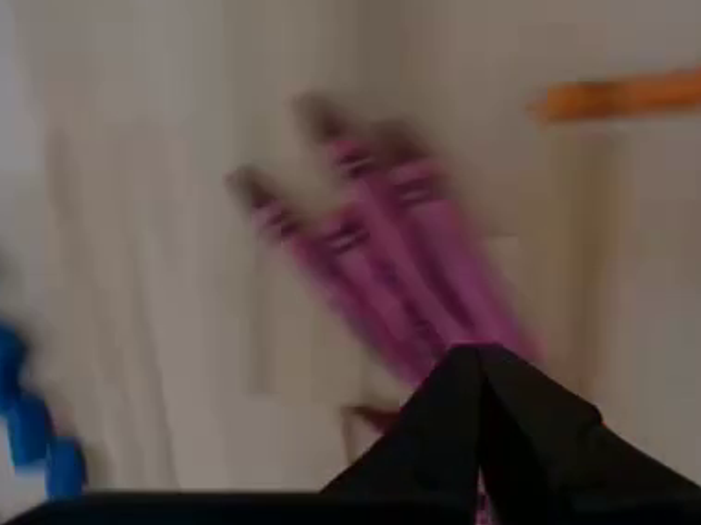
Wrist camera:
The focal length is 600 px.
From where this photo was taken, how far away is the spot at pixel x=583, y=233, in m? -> Somewhere near 0.138 m.
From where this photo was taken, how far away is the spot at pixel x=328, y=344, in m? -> Somewhere near 0.167 m.
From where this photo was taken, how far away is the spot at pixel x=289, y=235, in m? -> Somewhere near 0.161 m.
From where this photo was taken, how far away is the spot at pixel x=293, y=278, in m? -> Somewhere near 0.166 m.
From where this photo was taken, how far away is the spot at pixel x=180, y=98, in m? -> Somewhere near 0.163 m.
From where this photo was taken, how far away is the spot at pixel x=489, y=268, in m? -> Somewhere near 0.147 m.
